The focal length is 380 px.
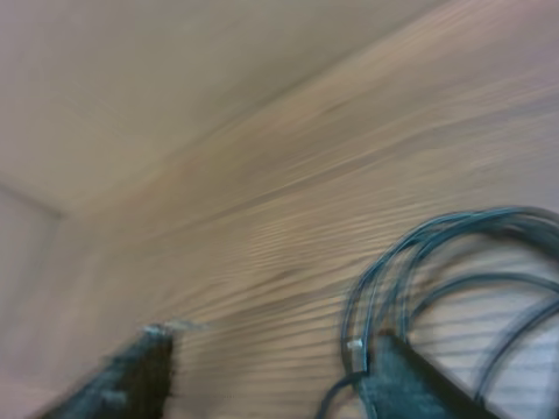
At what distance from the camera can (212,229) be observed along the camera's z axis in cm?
44.7

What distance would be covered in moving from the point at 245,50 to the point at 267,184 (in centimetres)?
16.9

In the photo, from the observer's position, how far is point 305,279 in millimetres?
312

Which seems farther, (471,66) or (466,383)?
(471,66)

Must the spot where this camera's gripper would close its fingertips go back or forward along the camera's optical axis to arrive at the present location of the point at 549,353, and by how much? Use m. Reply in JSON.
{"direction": "forward", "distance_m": 0.089}

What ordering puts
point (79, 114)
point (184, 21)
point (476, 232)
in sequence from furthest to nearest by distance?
point (79, 114) > point (184, 21) > point (476, 232)

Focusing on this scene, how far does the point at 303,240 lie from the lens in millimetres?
336

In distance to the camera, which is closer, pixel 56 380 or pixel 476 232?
pixel 476 232

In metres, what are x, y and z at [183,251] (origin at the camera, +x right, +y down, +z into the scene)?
(-0.119, 0.053, 0.469)

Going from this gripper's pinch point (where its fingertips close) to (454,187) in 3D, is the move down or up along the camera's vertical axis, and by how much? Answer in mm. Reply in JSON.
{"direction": "up", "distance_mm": 49}

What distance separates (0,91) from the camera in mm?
594

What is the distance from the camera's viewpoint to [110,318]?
1.682ft

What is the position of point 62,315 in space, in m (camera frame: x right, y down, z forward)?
(-0.366, 0.180, 0.634)

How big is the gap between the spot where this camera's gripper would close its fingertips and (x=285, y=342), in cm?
21.2

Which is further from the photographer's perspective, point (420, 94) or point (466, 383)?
point (420, 94)

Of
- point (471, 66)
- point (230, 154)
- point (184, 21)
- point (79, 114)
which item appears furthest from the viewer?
point (79, 114)

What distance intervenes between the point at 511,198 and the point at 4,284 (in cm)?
103.2

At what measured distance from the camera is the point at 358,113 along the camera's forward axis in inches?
14.54

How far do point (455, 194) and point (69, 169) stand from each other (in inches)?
29.49

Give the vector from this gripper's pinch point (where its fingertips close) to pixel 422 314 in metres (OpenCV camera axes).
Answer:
(0.089, 0.031, 0.140)

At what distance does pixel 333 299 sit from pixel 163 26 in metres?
0.370

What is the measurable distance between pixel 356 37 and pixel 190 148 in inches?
12.37

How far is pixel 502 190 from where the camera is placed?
9.37 inches

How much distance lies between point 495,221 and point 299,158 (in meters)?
0.210

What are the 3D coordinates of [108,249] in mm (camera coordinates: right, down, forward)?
(-287, 68, 636)

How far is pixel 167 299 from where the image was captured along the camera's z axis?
1.445 ft

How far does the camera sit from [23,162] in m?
0.774
